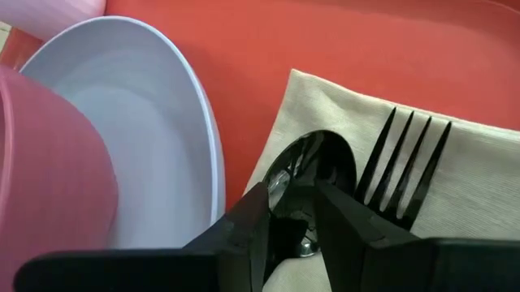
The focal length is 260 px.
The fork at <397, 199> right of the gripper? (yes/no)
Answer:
yes
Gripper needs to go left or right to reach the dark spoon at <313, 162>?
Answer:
To grasp the dark spoon at <313, 162>, the jaws have to slide right.
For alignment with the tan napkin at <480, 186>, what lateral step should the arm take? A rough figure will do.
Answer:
The left/right displacement of the tan napkin at <480, 186> relative to the tool tip is 0.07 m to the right.
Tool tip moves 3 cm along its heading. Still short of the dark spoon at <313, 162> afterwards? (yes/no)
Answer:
no
